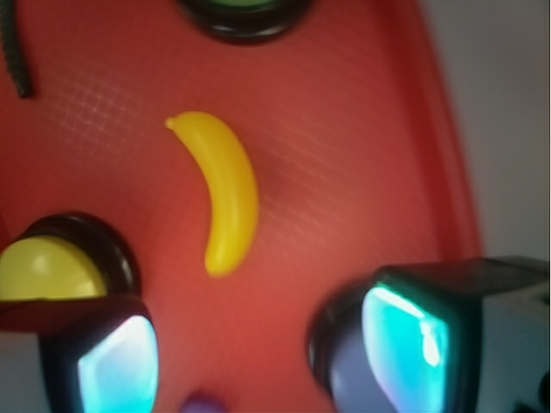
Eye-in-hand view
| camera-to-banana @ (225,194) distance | 0.137 m |
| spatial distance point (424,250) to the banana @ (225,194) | 0.122 m |
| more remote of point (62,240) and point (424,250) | point (424,250) |
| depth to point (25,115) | 0.157 m |
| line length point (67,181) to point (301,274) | 0.149 m |
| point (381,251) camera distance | 0.167 m |
